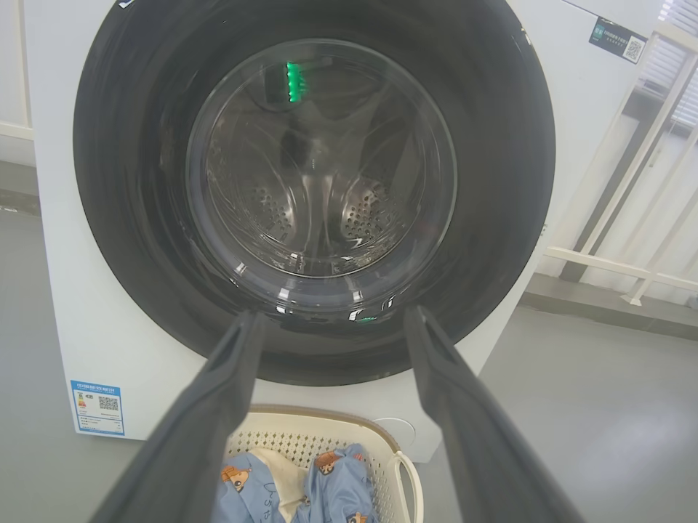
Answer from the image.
Identify whichever of the spot at pixel (x=519, y=350) and the spot at pixel (x=95, y=44) lies farther from the camera. spot at pixel (x=519, y=350)
How far away does the spot at pixel (x=614, y=400) sit from the point where this was shot in millimeters? 1011
What's the depth to the spot at pixel (x=89, y=380) in millimeters? 478
